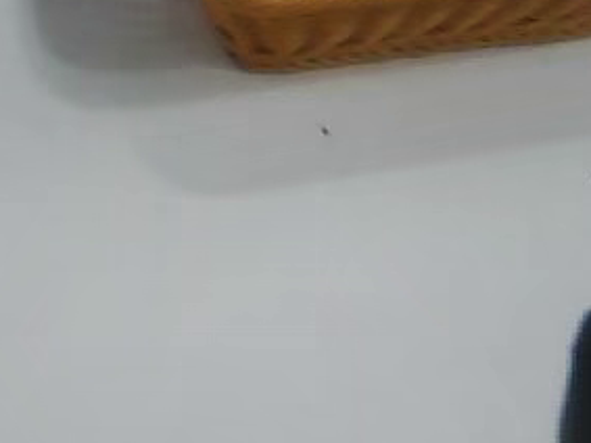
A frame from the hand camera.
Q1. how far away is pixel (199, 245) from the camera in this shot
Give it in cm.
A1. 37.5

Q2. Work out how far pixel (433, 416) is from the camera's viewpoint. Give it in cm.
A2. 35.3

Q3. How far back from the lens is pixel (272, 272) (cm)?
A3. 37.3

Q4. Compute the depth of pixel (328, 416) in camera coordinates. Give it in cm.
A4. 34.7

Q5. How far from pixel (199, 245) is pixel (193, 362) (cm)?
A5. 4.4

